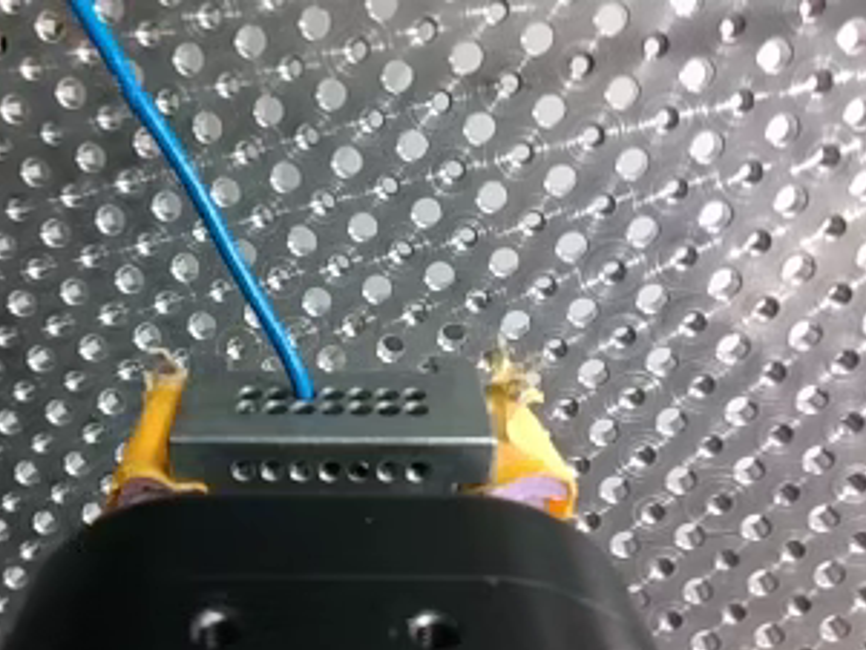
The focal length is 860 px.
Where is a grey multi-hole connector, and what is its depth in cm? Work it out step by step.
Pixel: (392, 429)
Opposite edges: (174, 427), (487, 427)
Apparent size = 487 - 174 = 313 px
True size ≈ 4.2 cm
Depth = focal length × true size / apparent size = 860 × 4.2 / 313 = 11.5 cm
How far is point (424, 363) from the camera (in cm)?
27.4
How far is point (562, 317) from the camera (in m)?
0.263
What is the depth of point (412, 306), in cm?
26.9
